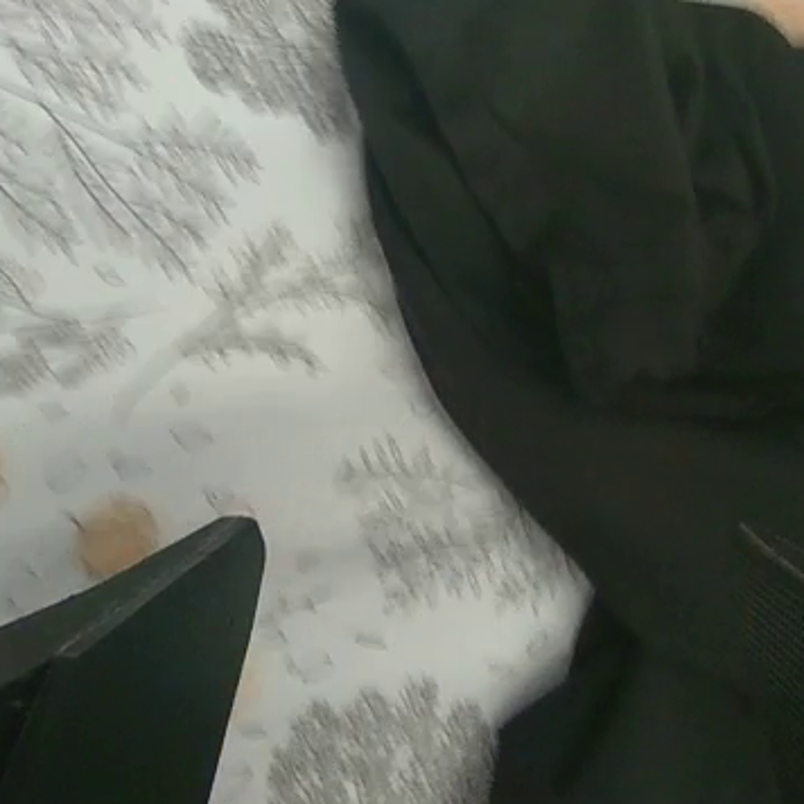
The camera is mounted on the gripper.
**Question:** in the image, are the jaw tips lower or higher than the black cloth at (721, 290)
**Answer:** lower

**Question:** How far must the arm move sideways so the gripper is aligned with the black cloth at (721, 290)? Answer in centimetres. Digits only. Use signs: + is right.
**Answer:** 5.9

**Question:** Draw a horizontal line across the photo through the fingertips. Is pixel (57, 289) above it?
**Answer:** yes

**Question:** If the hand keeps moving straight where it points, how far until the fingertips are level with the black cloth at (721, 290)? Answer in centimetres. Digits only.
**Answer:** 9.2

